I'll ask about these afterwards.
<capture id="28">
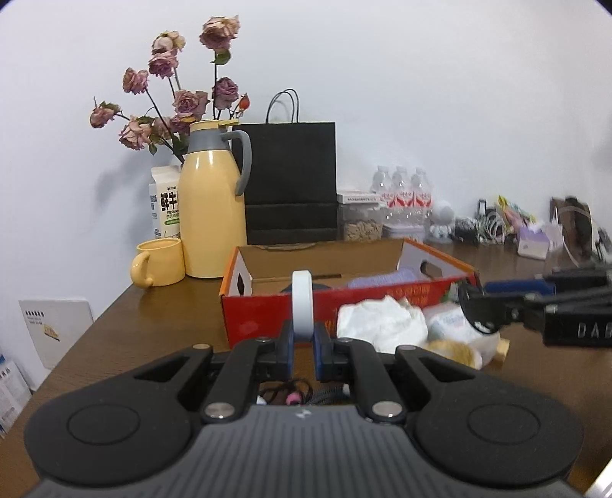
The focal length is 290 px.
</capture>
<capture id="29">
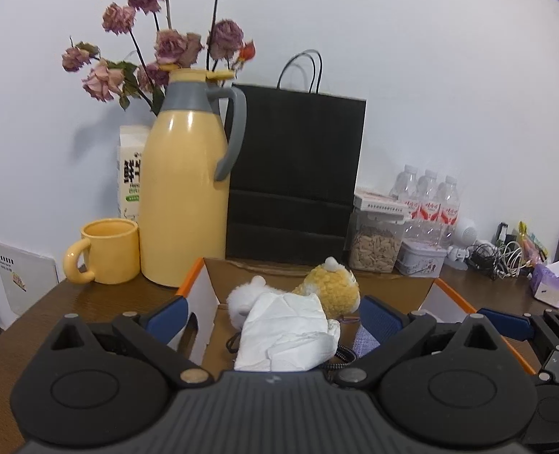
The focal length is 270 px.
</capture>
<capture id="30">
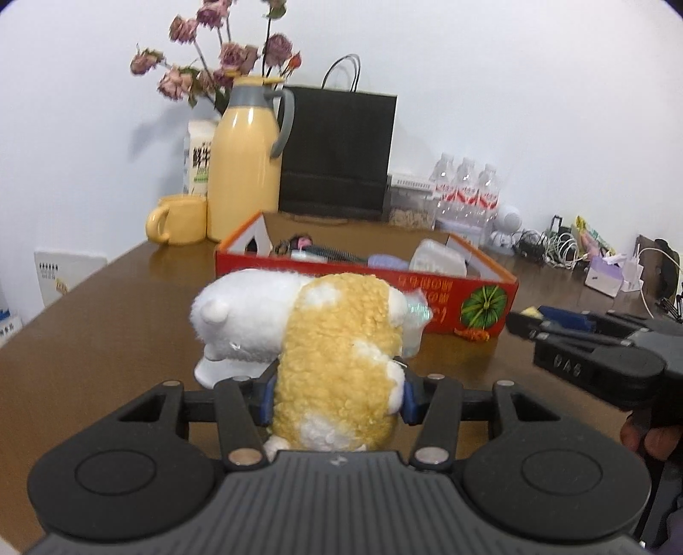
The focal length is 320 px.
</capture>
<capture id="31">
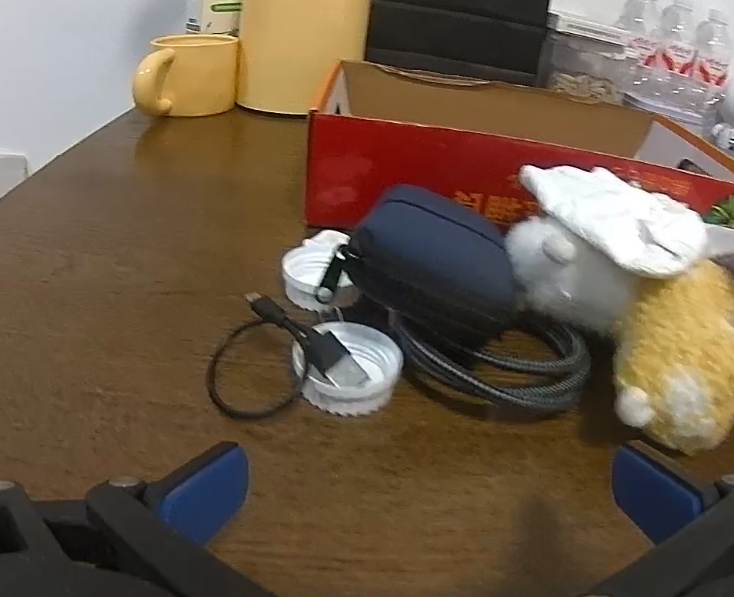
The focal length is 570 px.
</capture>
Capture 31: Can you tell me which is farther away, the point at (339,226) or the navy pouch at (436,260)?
the point at (339,226)

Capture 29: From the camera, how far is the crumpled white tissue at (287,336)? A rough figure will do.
187 mm

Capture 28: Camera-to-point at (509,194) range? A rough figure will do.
881 mm

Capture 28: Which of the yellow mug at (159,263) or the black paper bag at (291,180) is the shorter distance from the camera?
the yellow mug

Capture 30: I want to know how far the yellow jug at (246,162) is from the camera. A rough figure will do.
504 mm

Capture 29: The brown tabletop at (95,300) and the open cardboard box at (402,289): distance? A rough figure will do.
421 mm

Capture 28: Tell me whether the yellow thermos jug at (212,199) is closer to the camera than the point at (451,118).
yep

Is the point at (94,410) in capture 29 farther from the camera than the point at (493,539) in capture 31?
nope

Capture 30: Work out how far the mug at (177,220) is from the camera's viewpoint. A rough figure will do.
505 mm

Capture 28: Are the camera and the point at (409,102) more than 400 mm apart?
yep

